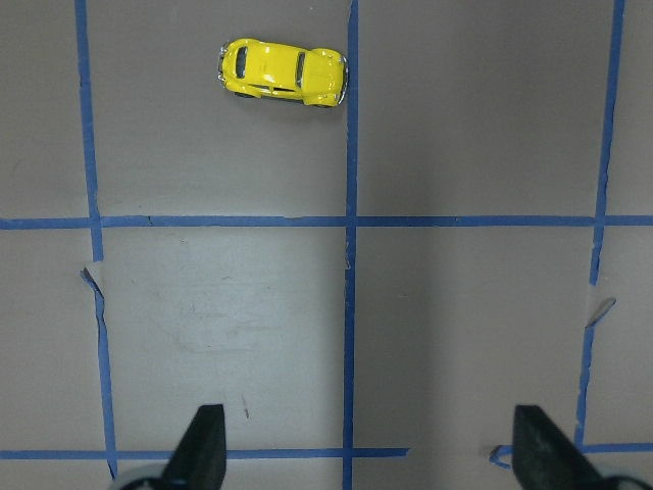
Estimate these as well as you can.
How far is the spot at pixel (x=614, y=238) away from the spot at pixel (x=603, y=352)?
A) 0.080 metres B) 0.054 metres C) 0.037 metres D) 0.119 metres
D
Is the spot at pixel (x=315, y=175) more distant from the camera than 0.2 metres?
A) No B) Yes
B
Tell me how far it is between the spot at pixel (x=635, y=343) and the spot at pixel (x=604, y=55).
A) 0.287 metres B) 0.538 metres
A
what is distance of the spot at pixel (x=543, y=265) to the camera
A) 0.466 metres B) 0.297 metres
A
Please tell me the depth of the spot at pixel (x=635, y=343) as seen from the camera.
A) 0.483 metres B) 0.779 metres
A
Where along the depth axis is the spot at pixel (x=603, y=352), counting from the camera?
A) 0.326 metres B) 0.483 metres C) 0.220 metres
B
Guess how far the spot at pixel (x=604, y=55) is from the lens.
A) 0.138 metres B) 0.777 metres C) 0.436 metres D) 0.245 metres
C
